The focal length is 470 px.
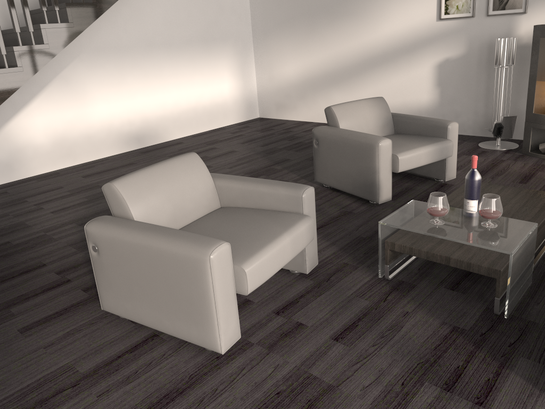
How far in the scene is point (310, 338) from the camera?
2.20 meters

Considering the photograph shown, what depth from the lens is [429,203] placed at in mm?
2440

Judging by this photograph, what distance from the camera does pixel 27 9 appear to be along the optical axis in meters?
4.20

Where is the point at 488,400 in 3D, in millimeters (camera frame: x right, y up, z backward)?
(810, -803, -1766)

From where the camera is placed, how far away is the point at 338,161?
395 cm

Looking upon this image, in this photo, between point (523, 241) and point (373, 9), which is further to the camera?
point (373, 9)

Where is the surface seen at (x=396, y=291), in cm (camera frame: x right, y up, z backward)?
(67, -56, -253)

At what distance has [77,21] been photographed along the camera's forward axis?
4538mm

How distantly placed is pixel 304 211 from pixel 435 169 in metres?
2.00

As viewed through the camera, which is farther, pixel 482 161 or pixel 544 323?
pixel 482 161

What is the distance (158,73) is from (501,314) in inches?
212

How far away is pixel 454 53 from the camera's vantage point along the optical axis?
5.54 m

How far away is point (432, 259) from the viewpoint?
7.86 ft

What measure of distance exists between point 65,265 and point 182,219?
1.07 m

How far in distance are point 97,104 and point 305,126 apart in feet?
9.48

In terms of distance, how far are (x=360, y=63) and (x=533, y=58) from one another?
93.4 inches

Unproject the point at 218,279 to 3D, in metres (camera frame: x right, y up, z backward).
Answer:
(-0.23, -0.39, -1.99)

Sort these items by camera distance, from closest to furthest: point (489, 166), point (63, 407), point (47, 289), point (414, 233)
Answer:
point (63, 407)
point (414, 233)
point (47, 289)
point (489, 166)

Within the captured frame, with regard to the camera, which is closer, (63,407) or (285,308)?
(63,407)

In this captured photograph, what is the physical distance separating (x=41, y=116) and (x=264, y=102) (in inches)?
140

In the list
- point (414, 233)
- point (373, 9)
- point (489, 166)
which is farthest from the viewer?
point (373, 9)

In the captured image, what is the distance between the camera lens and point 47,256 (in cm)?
329

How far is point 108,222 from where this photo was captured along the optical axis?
2.31 meters
